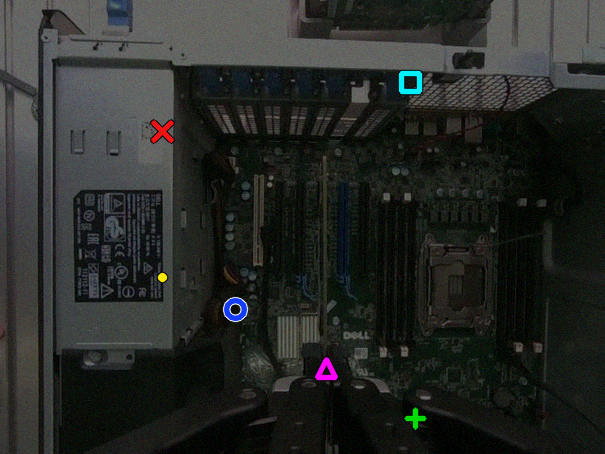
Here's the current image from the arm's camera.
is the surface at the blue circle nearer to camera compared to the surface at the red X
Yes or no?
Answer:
no
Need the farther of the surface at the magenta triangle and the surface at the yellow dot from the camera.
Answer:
surface at the yellow dot
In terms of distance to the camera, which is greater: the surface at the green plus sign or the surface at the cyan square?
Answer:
surface at the cyan square
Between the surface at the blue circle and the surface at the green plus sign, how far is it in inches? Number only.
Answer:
10.2
